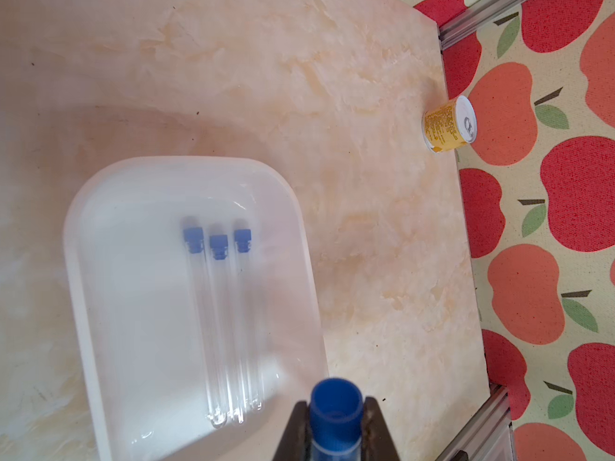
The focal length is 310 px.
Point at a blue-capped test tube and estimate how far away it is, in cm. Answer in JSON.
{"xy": [214, 363], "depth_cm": 27.6}
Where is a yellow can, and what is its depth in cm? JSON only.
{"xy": [451, 122], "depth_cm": 51.7}
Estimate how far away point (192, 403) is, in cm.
26.1
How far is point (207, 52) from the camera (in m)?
0.30
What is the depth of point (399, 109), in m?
0.51
